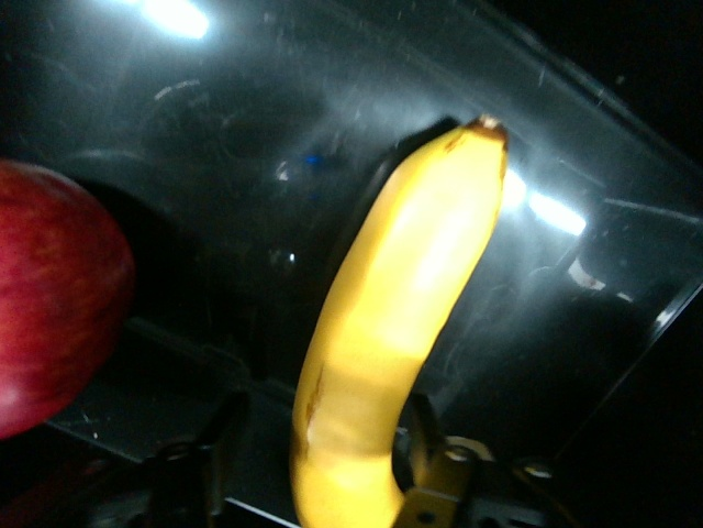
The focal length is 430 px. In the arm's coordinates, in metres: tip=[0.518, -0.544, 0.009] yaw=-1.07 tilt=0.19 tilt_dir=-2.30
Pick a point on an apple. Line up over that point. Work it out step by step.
Apple: at (67, 263)
Spot straight below the gripper: (328, 429)
Offset right in the picture ≈ -0.061 m
Offset up in the picture ≈ 0.078 m
Picture right, in the arm's axes = (cos(yaw), sin(yaw)) = (cos(-1.07), sin(-1.07)) = (0.480, -0.877)
Picture up, in the arm's axes = (-sin(yaw), cos(yaw)) = (0.877, 0.480)
Move = offset right × picture right + offset up × picture up = -0.061 × (0.480, -0.877) + 0.078 × (0.877, 0.480) = (0.039, 0.091) m
Goal = tip + move = (0.518, -0.544) + (0.039, 0.091) = (0.557, -0.453) m
Length of the move = √(0.039² + 0.091²) = 0.099 m
Lined up before moving (within 0.02 m)? 0.099 ≥ 0.02, so no
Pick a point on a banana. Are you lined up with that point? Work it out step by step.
Banana: at (409, 264)
Spot straight below the gripper: (328, 429)
Offset right in the picture ≈ 0.025 m
Offset up in the picture ≈ 0.072 m
Picture right, in the arm's axes = (cos(yaw), sin(yaw)) = (cos(-1.07), sin(-1.07)) = (0.480, -0.877)
Picture up, in the arm's axes = (-sin(yaw), cos(yaw)) = (0.877, 0.480)
Move = offset right × picture right + offset up × picture up = 0.025 × (0.480, -0.877) + 0.072 × (0.877, 0.480) = (0.075, 0.013) m
Goal = tip + move = (0.518, -0.544) + (0.075, 0.013) = (0.593, -0.531) m
Length of the move = √(0.075² + 0.013²) = 0.076 m
Lined up (within 0.02 m)? 0.076 ≥ 0.02, so no
